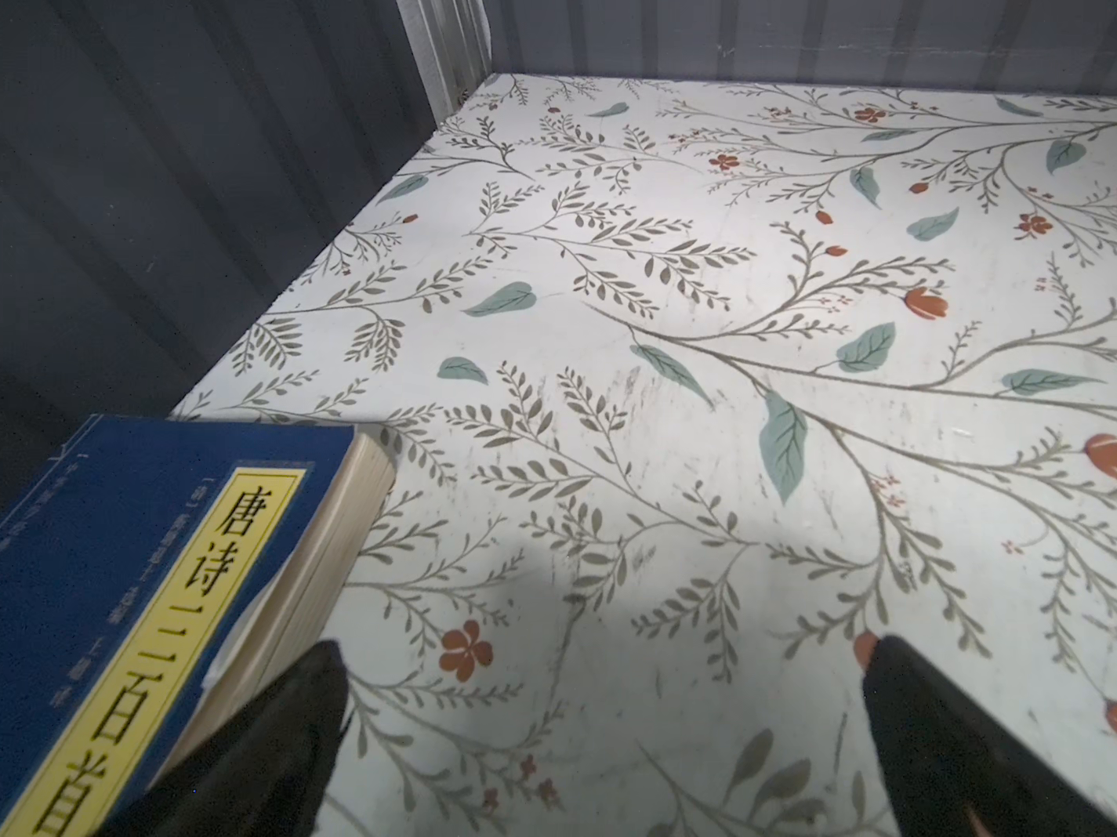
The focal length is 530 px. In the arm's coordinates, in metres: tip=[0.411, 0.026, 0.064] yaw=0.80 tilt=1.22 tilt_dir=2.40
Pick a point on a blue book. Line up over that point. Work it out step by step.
Blue book: pixel (96, 612)
Going straight down, the gripper lands at: (622, 735)
Gap right in the picture: about -0.147 m
Gap up in the picture: about 0.029 m
Picture right, in the arm's axes = (cos(yaw), sin(yaw)) = (cos(0.80), sin(0.80)) = (0.697, 0.717)
Picture up, in the arm's axes = (-sin(yaw), cos(yaw)) = (-0.717, 0.697)
Move = gap right * picture right + gap up * picture up = -0.147 * (0.697, 0.717) + 0.029 * (-0.717, 0.697) = (-0.123, -0.085) m
New position = tip + move = (0.411, 0.026) + (-0.123, -0.085) = (0.288, -0.059) m
Length of the move = sqrt((-0.123)^2 + (-0.085)^2) = 0.150 m
Lined up before moving (within 0.02 m)? 0.150 >= 0.02, so no
